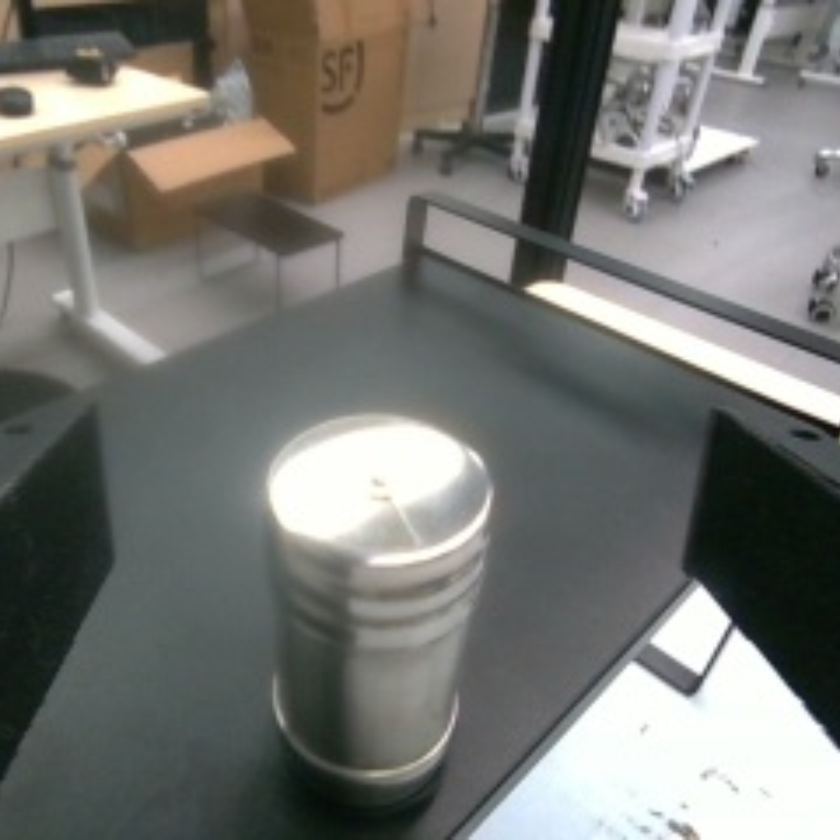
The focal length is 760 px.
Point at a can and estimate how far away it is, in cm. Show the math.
Location: (379, 607)
Edge pixels: (278, 609), (474, 609)
Size in pixels = 474 - 278 = 196 px
Actual size ~ 3.5 cm
Depth = focal length * actual size / size in pixels = 760 * 3.5 / 196 = 13.6 cm
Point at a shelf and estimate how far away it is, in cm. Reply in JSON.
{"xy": [575, 369], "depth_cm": 30.9}
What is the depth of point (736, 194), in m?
2.735
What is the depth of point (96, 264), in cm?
225.0
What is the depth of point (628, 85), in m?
2.689
